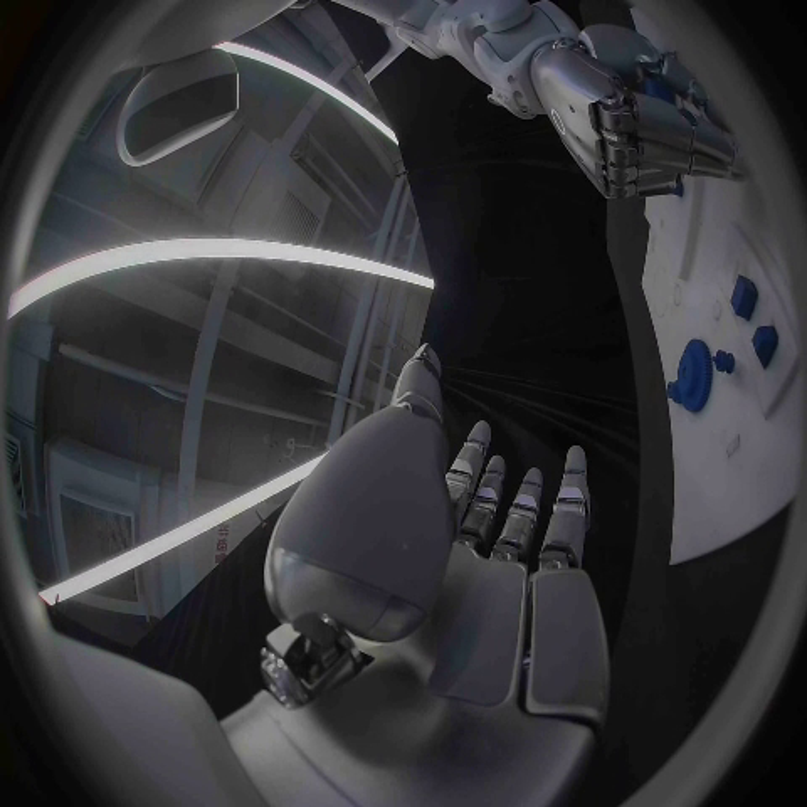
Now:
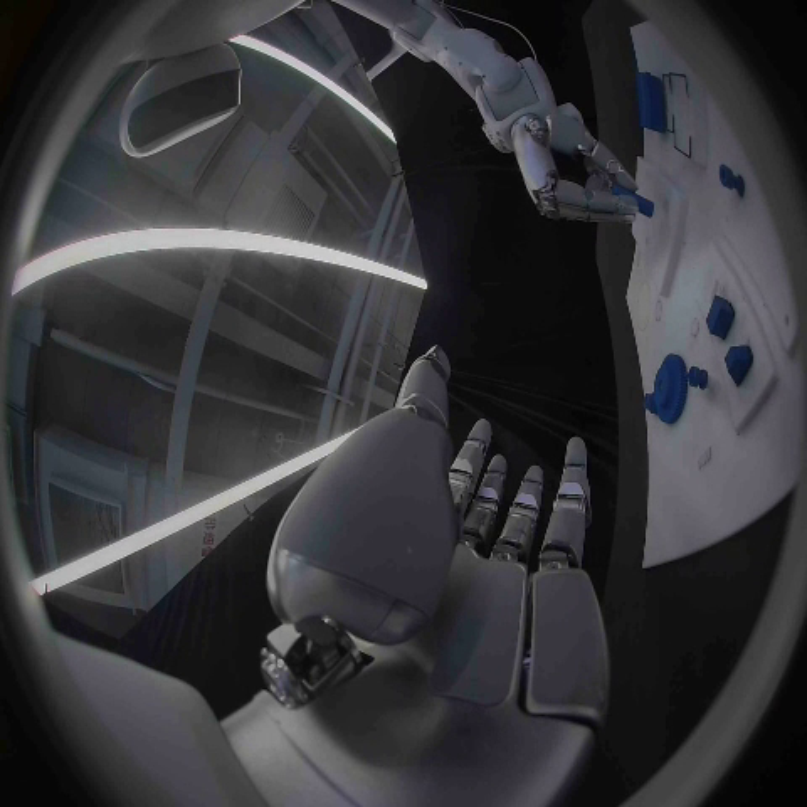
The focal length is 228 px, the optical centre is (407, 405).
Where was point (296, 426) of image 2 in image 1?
[307, 430]
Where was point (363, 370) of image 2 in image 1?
[373, 373]
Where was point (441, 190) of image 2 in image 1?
[445, 188]
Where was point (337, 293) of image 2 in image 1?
[344, 296]
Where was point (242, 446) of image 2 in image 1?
[254, 452]
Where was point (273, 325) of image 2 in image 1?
[281, 331]
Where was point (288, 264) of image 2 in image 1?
[294, 270]
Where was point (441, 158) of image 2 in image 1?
[443, 155]
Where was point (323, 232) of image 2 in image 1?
[328, 237]
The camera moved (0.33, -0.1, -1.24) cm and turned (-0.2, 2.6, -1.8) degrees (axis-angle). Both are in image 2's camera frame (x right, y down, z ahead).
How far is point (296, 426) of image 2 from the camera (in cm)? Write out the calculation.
Same point in image 1: (307, 430)
Lens distortion: small
Without the rotation = (307, 430) rotated by (0.2, -2.6, 1.8) degrees = (294, 426)
Disparity in x = 294 - 296 = -2 px, too small to triangulate
Depth: about 255.4 cm
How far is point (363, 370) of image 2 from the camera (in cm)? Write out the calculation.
Same point in image 1: (373, 373)
Lens distortion: small
Without the rotation = (373, 373) rotated by (0.2, -2.6, 1.8) degrees = (363, 371)
Disparity in y = 371 - 370 = 1 px, too small to triangulate
Depth: about 288.6 cm
